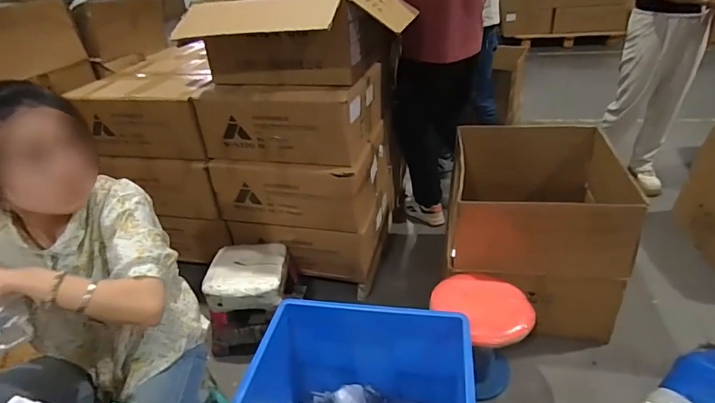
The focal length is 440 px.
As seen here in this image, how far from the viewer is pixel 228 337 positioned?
1.50 meters

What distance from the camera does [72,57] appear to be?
82.24 inches

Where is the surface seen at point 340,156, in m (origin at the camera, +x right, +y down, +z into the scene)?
(-0.055, -0.144, 1.391)

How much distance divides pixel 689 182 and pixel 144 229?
2049 mm

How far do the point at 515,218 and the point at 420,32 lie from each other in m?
0.83

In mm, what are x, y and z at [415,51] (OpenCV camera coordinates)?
(236, -612, 1793)

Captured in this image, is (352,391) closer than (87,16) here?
Yes

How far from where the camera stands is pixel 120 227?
83.6 cm

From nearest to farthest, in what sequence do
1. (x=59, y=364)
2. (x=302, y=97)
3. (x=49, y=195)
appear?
(x=49, y=195) < (x=59, y=364) < (x=302, y=97)

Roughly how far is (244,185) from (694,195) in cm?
179.7

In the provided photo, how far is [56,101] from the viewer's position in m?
0.78

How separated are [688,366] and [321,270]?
1.13 metres

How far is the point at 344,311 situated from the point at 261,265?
42.8 cm

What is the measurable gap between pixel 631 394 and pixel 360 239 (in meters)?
0.96

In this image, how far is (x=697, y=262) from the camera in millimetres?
1809

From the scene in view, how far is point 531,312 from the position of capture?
4.032ft

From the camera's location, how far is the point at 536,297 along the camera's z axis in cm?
136.2

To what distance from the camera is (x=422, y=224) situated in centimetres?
207.5

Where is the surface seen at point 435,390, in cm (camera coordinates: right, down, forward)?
(22.1, 53.5, 124.4)

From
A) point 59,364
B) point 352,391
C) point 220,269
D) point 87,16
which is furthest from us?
point 87,16

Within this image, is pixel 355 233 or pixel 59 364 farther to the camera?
pixel 355 233

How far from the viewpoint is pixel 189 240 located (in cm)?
171.6

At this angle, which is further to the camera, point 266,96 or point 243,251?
point 243,251
